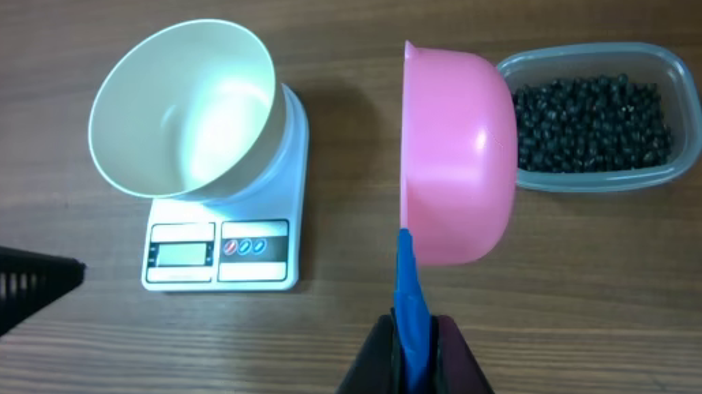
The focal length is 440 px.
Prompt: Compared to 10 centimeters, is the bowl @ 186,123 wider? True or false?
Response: True

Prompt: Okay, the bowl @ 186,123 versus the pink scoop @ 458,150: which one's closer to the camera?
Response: pink scoop

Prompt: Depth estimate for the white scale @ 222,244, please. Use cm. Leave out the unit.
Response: 40.4

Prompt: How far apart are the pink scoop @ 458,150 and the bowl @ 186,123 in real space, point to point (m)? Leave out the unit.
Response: 0.403

